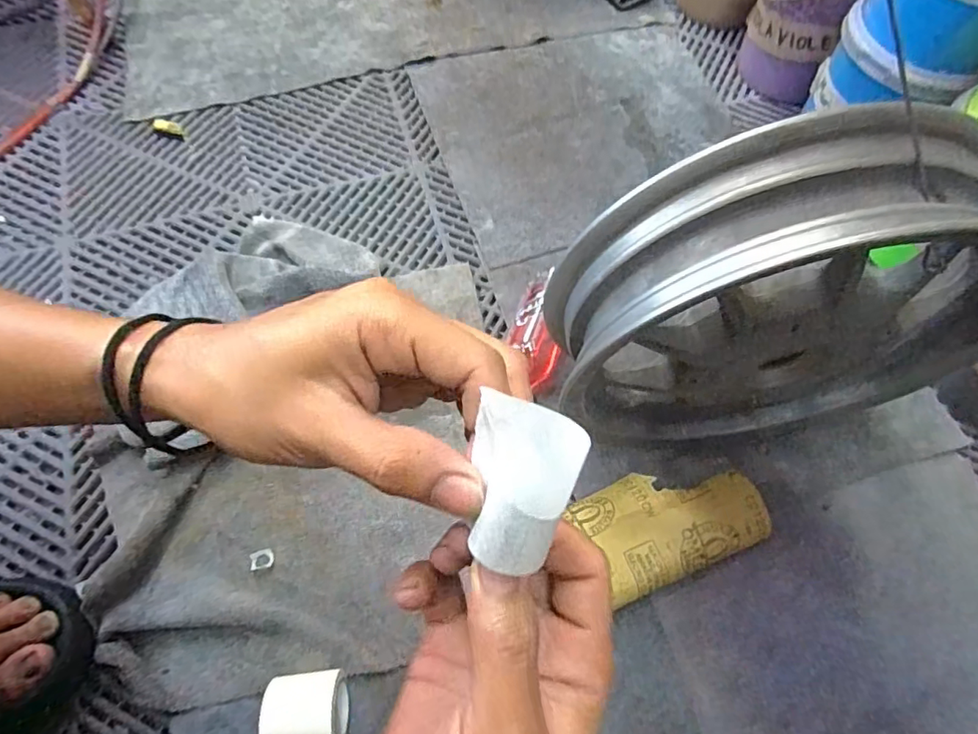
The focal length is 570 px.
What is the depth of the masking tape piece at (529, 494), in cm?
17.3
